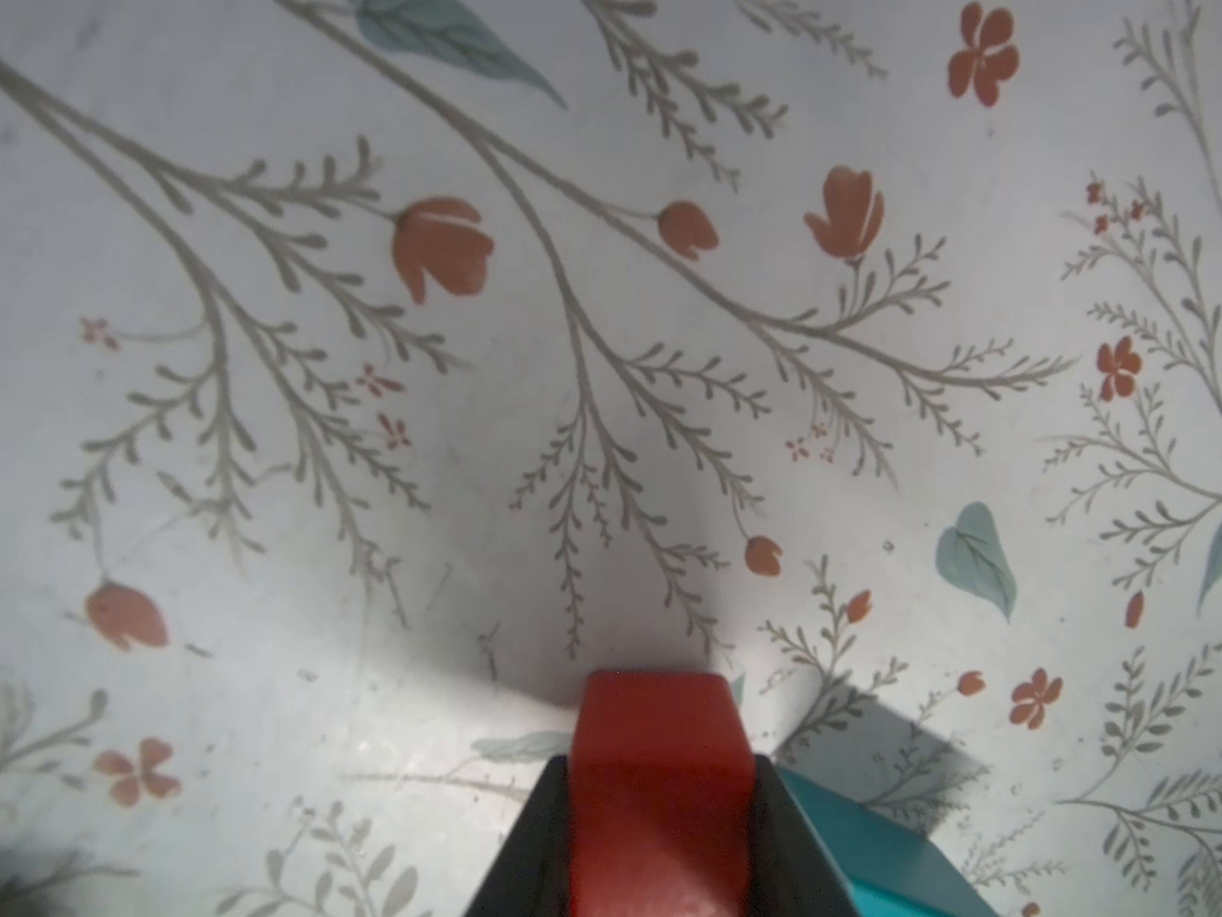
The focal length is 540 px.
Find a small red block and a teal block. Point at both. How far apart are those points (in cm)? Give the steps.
Small red block: pixel (664, 766), depth ≈ 8.2 cm
Teal block: pixel (924, 912), depth ≈ 10.6 cm
Gap across the image ≈ 6.5 cm
Depth gap = 10.6 - 8.2 = 2.4 cm
Straight-line distance = sqrt(gap across the image^2 + depth gap^2) = sqrt(6.5^2 + 2.4^2) = 6.9 cm
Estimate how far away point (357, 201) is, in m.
0.08
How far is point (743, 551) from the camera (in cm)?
11.2
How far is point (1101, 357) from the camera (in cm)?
12.6
